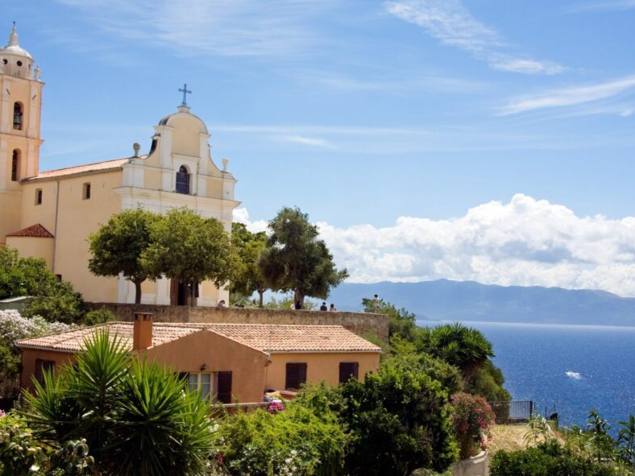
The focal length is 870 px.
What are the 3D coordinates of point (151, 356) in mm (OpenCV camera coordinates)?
(-4011, 2858, 21115)

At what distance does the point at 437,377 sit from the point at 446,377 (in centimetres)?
90

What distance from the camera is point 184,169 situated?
1775 inches

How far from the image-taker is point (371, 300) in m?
47.7

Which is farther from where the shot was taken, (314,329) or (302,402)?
(314,329)

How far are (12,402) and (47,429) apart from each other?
11174mm

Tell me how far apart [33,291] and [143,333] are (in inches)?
601

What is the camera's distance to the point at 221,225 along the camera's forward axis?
37.6 metres

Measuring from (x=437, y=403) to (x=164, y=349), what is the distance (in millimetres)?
6829

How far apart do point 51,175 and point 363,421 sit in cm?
3304

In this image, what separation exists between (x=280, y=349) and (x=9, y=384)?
320 inches

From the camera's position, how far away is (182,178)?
44923mm

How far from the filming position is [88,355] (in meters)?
12.9

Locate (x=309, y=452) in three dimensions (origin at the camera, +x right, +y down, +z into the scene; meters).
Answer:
(-0.17, 4.31, 17.50)

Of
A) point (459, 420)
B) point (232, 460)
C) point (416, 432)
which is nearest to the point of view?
point (232, 460)

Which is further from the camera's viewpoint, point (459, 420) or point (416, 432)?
point (459, 420)

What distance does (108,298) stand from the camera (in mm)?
42047

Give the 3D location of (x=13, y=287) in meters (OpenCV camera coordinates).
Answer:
(-12.13, 2.00, 35.12)

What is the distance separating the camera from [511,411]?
3757 centimetres

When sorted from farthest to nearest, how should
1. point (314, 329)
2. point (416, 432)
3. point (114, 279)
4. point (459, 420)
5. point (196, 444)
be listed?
1. point (114, 279)
2. point (314, 329)
3. point (459, 420)
4. point (416, 432)
5. point (196, 444)

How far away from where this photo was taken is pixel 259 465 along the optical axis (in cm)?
1640

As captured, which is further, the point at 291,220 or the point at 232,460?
the point at 291,220

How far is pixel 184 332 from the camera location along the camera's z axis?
75.6ft
